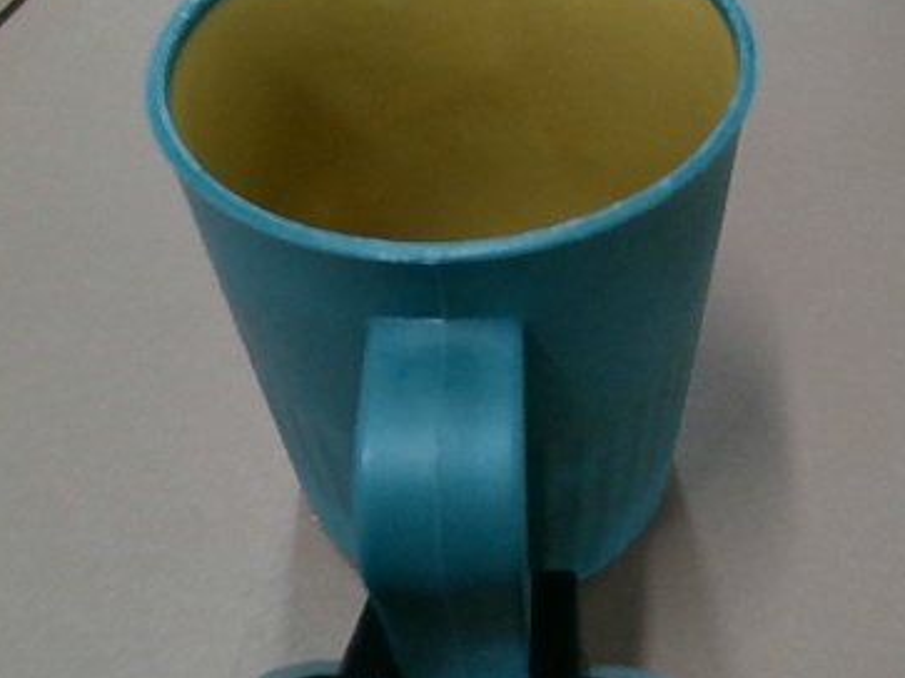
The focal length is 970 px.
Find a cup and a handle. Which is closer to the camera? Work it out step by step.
Cup: at (447, 123), depth ≈ 16.7 cm
Handle: at (442, 459), depth ≈ 9.4 cm
Compare the depths: 9.4 < 16.7
Closer to the camera: handle
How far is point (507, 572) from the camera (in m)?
0.10
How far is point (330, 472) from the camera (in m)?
0.14
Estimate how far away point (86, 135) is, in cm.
27.0
